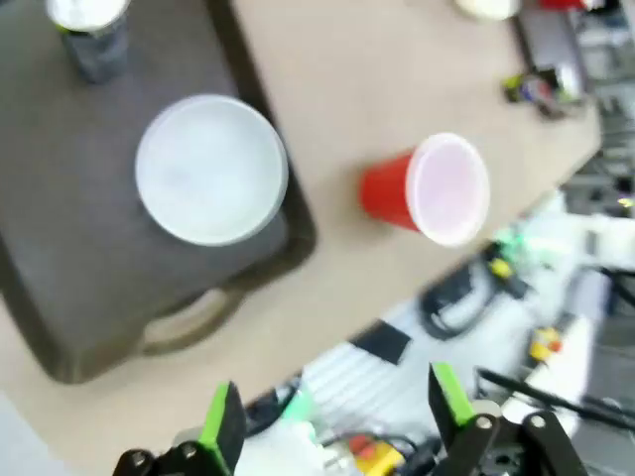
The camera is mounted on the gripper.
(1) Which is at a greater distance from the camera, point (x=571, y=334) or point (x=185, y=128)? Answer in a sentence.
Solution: Point (x=571, y=334) is further away.
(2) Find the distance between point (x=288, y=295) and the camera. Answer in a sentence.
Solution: Its depth is about 363 millimeters.
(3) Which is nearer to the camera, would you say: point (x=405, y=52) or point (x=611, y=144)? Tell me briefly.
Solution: Point (x=405, y=52), by the look of it.
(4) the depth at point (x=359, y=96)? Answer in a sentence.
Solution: It's roughly 359 millimeters from the lens.
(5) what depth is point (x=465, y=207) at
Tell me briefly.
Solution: Somewhere near 323 millimeters.
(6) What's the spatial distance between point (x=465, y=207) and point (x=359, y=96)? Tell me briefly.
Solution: Just about 160 millimeters.
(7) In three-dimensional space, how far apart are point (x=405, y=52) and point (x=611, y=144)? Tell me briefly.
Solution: Just about 2170 millimeters.
